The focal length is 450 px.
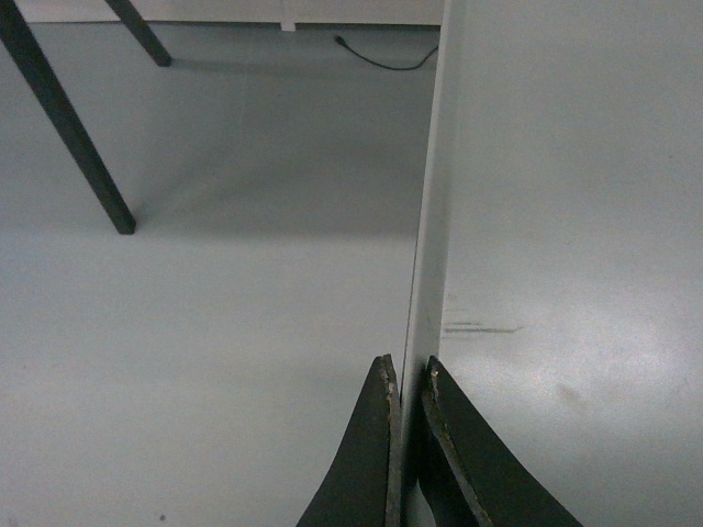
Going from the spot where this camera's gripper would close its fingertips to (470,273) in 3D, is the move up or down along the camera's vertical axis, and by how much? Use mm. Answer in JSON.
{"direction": "up", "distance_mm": 22}

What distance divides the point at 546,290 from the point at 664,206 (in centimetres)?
4.3

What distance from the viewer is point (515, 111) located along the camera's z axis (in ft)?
0.468

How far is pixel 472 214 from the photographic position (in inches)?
4.86

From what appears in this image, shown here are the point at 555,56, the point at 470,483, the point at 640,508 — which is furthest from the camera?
the point at 555,56

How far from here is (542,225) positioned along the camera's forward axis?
12.0cm

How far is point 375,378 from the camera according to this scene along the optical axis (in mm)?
87

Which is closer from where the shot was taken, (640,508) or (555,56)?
(640,508)

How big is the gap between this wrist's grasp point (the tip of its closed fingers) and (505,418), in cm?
2.7

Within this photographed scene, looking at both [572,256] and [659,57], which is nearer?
[572,256]

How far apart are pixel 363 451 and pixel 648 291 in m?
0.088

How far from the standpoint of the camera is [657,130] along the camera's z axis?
140 millimetres

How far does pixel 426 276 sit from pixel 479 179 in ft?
0.126

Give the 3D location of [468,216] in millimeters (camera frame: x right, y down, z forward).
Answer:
(30, -15, 123)

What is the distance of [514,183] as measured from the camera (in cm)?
12.9

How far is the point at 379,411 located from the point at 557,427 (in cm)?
4.8

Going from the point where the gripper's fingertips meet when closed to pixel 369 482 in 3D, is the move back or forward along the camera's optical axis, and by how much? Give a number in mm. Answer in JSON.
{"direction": "back", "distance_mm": 35}

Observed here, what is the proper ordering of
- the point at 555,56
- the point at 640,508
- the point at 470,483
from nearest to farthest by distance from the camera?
the point at 470,483, the point at 640,508, the point at 555,56

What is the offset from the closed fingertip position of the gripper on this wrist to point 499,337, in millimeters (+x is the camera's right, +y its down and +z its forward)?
(25, -7, 8)

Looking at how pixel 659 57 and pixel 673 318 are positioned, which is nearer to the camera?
pixel 673 318

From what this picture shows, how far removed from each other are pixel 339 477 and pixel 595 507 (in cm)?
6.7

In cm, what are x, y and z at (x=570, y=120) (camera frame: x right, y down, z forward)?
(6.6, -4.8, 14.1)

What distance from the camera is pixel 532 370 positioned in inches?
4.15

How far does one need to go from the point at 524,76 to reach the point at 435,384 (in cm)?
11.6

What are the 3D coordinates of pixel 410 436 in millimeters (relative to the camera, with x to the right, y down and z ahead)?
(10, 34, 91)

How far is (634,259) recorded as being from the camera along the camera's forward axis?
0.116m

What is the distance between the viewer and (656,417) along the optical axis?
0.336ft
